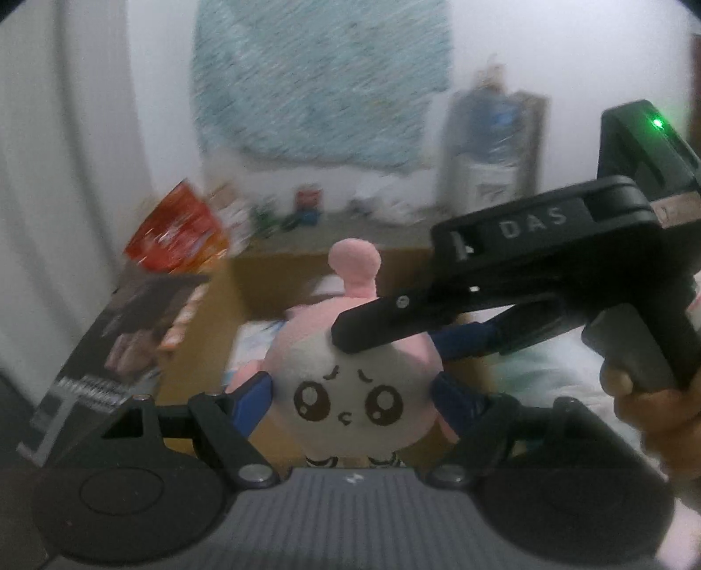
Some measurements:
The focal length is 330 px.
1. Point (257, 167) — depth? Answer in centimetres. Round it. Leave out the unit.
172
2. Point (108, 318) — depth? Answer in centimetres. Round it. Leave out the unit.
51
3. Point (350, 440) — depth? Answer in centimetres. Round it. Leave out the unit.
14
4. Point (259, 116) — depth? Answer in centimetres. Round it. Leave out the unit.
155
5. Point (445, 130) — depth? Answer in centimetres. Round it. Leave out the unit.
169
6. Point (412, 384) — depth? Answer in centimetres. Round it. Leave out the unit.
14
